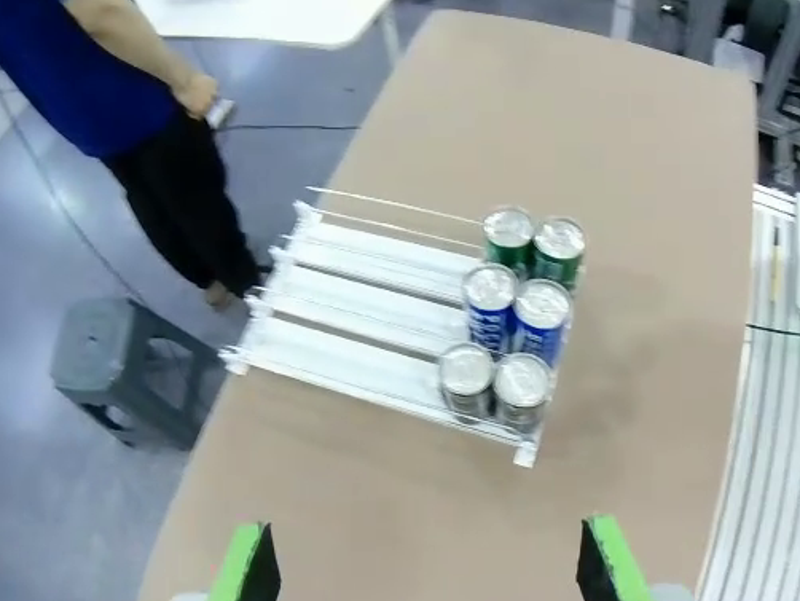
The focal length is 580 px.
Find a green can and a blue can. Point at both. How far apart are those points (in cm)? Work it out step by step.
Green can: at (560, 243), depth ≈ 54.9 cm
Blue can: at (488, 284), depth ≈ 54.0 cm
Gap across the image ≈ 8.4 cm
Depth gap = 54.9 - 54.0 = 0.9 cm
Distance = sqrt(gap across the image^2 + depth gap^2) = sqrt(8.4^2 + 0.9^2) = 8.4 cm
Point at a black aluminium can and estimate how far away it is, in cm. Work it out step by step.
Location: (520, 375)
Opposite edges: (494, 392), (549, 392)
Span in pixels = 549 - 494 = 55 px
Actual span ≈ 4.9 cm
Distance from the camera = focal length * actual span / span in pixels = 580 * 4.9 / 55 = 51.7 cm
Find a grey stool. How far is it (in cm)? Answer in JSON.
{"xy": [102, 356], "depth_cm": 126.9}
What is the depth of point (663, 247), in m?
0.70
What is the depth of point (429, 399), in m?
0.65
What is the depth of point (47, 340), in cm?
181.3
